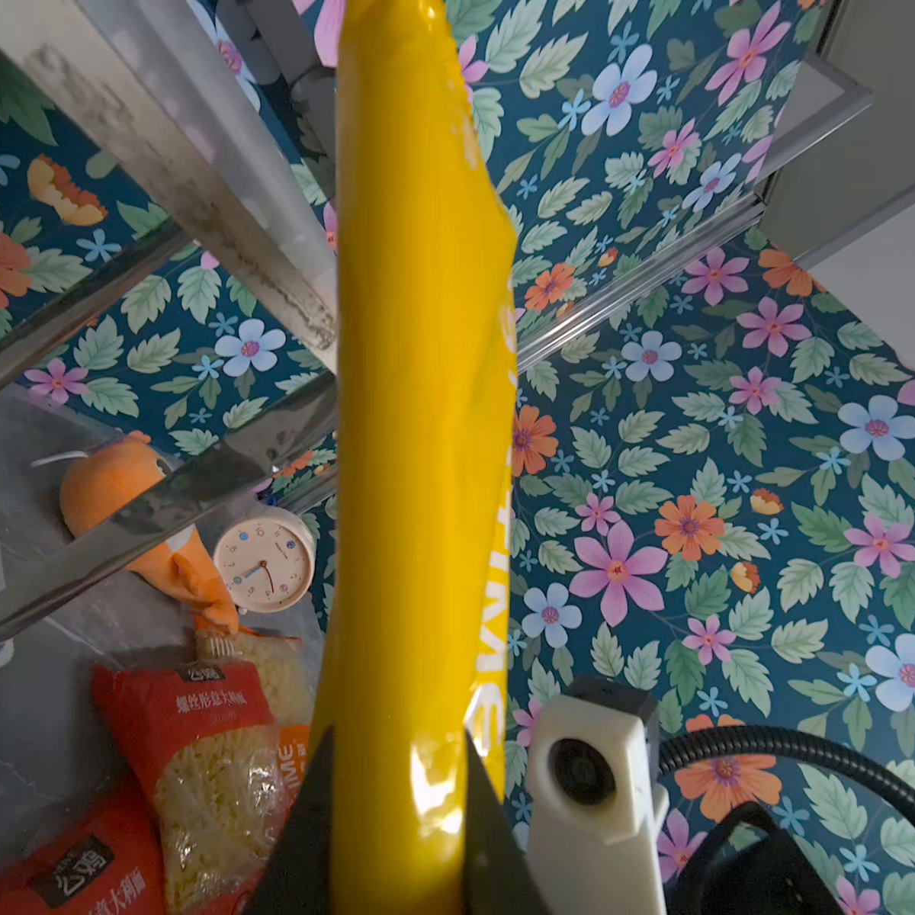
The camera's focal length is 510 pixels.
A card covers exactly one half of the image, right or left. Which half must it be if the part of the orange bag at [97, 871] is showing?
right

To remove the part of the orange bag at [97, 871] from the shot by discarding one half, right or left, which half goes?
left

